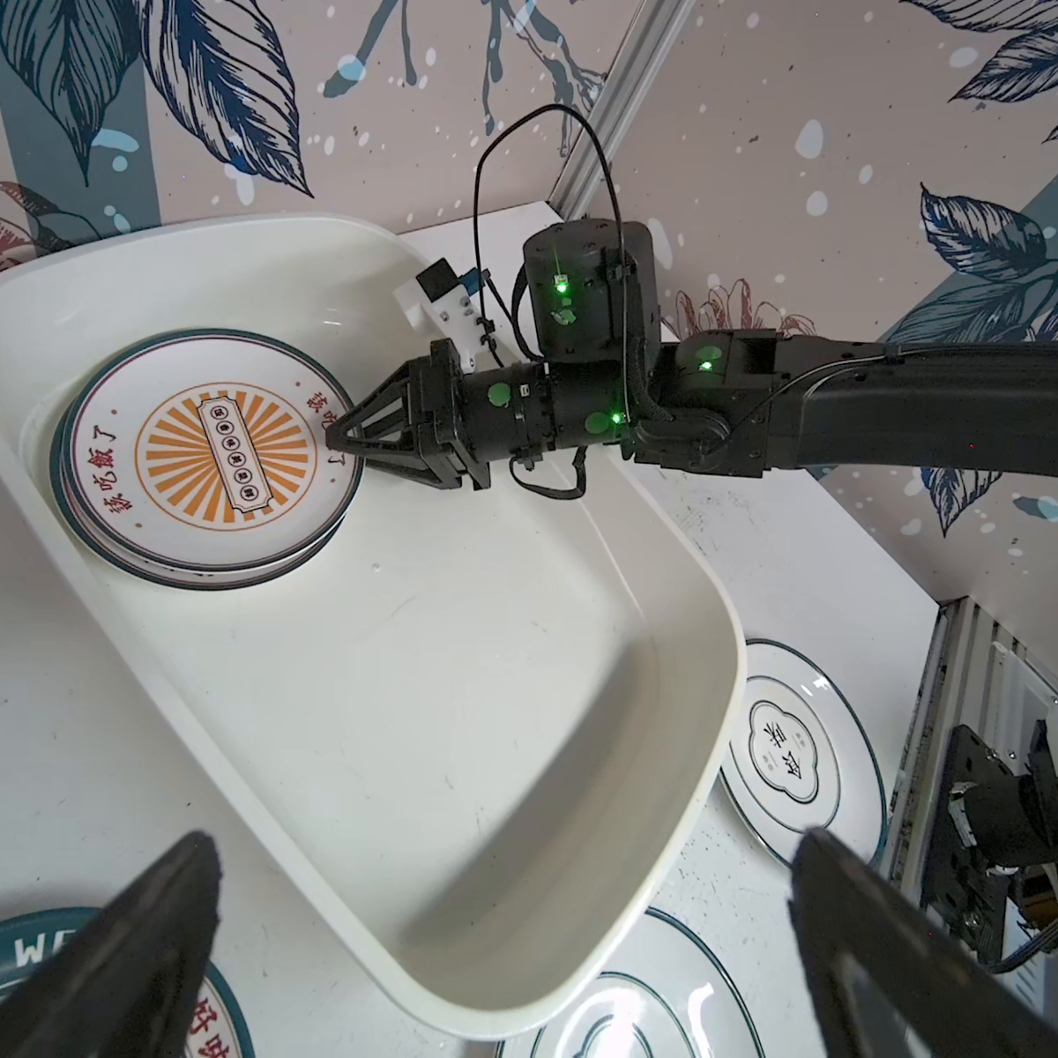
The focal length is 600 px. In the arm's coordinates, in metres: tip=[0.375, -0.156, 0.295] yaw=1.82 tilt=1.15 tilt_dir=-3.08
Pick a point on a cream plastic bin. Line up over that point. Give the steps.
Cream plastic bin: pixel (451, 711)
Where the gripper would land: (289, 960)
Error right in the image ≈ 0.079 m
Error up in the image ≈ 0.127 m
Image right, in the arm's axes = (cos(yaw), sin(yaw)) = (cos(1.82), sin(1.82)) = (-0.247, 0.969)
Image up, in the arm's axes = (-sin(yaw), cos(yaw)) = (-0.969, -0.247)
Move = error right * image right + error up * image up = 0.079 * (-0.247, 0.969) + 0.127 * (-0.969, -0.247) = (-0.143, 0.045) m
New position = tip + move = (0.375, -0.156) + (-0.143, 0.045) = (0.232, -0.111) m
Distance to move = sqrt((-0.143)^2 + 0.045^2) = 0.150 m
Lined up to begin with (within 0.02 m)? 0.150 >= 0.02, so no
